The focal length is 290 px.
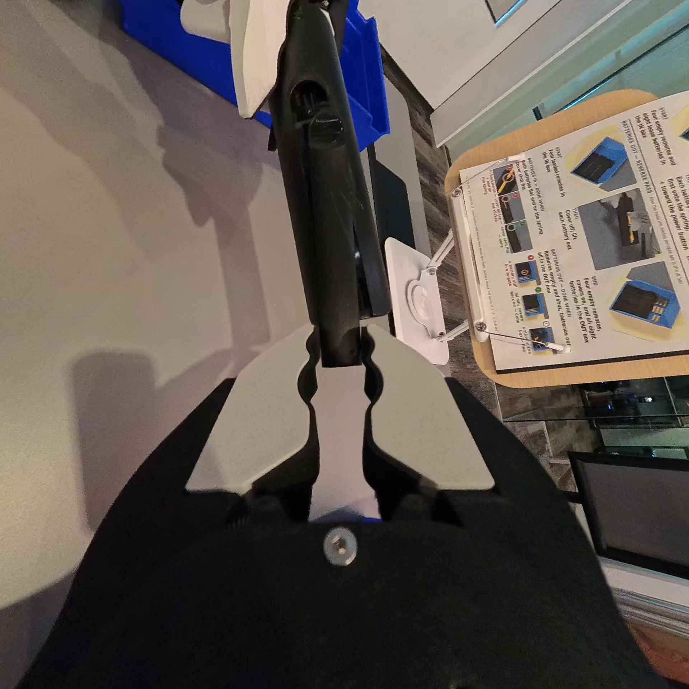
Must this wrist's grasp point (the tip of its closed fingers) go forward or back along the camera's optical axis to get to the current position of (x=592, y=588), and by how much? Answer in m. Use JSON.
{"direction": "back", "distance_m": 0.097}

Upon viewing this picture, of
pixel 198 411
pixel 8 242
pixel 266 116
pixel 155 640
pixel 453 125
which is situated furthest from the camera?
pixel 453 125

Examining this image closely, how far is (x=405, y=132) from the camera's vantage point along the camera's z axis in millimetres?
662

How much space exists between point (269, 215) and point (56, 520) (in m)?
0.324

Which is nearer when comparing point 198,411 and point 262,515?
point 262,515

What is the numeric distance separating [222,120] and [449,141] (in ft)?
12.205

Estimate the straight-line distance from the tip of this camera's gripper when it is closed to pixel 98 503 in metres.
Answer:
0.205

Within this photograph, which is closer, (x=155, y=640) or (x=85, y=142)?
(x=155, y=640)

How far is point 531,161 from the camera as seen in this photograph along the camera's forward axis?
0.374m

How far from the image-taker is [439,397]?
0.088 metres

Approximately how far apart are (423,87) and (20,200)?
11.989ft

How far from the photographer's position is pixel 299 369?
3.91 inches

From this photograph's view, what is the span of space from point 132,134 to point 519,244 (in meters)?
0.427

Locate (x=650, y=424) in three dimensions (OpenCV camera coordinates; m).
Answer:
(4.499, 1.173, 4.246)

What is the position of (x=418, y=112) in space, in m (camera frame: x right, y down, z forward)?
(0.723, -2.270, 2.833)

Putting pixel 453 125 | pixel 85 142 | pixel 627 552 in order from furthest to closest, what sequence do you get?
pixel 453 125 → pixel 627 552 → pixel 85 142

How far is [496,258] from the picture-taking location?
1.217ft

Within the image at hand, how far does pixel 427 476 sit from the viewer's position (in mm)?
65

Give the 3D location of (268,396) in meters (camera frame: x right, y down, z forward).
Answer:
(-0.023, 0.016, 0.088)

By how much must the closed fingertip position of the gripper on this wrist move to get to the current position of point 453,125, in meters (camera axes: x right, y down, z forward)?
(1.085, -2.165, 2.720)

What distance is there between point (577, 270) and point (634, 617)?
12.984 feet

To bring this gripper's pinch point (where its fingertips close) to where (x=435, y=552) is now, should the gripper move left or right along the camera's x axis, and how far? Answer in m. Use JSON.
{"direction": "right", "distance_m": 0.017}

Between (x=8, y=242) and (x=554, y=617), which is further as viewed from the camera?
(x=8, y=242)

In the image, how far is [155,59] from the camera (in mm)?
289

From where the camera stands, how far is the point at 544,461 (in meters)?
3.096

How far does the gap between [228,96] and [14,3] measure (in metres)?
0.164

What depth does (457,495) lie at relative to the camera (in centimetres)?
6.2
